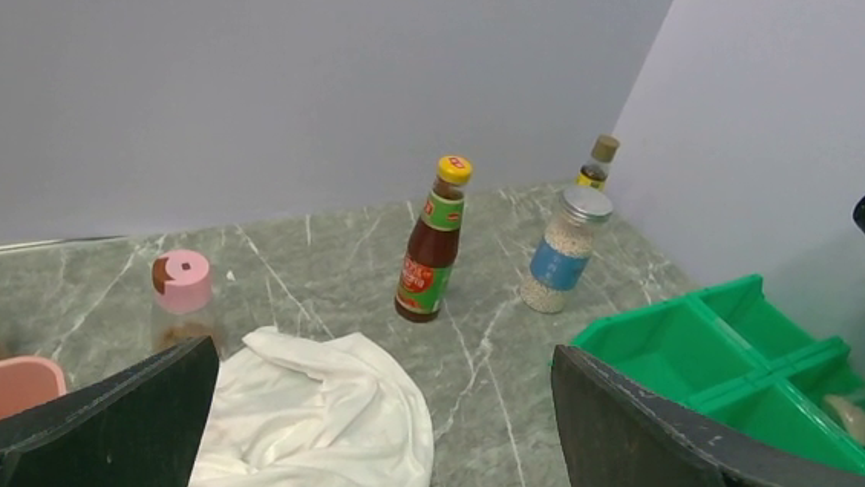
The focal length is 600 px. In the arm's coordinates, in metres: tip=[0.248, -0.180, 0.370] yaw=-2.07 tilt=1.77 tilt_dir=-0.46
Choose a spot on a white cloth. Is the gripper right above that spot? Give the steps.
White cloth: pixel (311, 472)
Going straight down, the gripper lands: below the image
Error right in the image ≈ -0.007 m
Error up in the image ≈ 0.172 m
Image right, in the arm's axes = (cos(yaw), sin(yaw)) = (cos(-2.07), sin(-2.07)) = (-0.479, -0.878)
Image up, in the arm's axes = (-sin(yaw), cos(yaw)) = (0.878, -0.479)
Move = error right × image right + error up × image up = -0.007 × (-0.479, -0.878) + 0.172 × (0.878, -0.479) = (0.154, -0.076) m
New position = tip + move = (0.248, -0.180) + (0.154, -0.076) = (0.402, -0.256) m
Length of the move = √(0.154² + (-0.076)²) = 0.172 m
Lined up (within 0.02 m)? 0.172 ≥ 0.02, so no
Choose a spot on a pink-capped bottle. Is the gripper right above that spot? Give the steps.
Pink-capped bottle: pixel (186, 314)
Going straight down, the gripper lands: below the image
Error right in the image ≈ -0.137 m
Error up in the image ≈ 0.282 m
Image right, in the arm's axes = (cos(yaw), sin(yaw)) = (cos(-2.07), sin(-2.07)) = (-0.479, -0.878)
Image up, in the arm's axes = (-sin(yaw), cos(yaw)) = (0.878, -0.479)
Move = error right × image right + error up × image up = -0.137 × (-0.479, -0.878) + 0.282 × (0.878, -0.479) = (0.313, -0.015) m
New position = tip + move = (0.248, -0.180) + (0.313, -0.015) = (0.561, -0.195) m
Length of the move = √(0.313² + (-0.015)²) = 0.313 m
Lined up (within 0.02 m)? 0.313 ≥ 0.02, so no
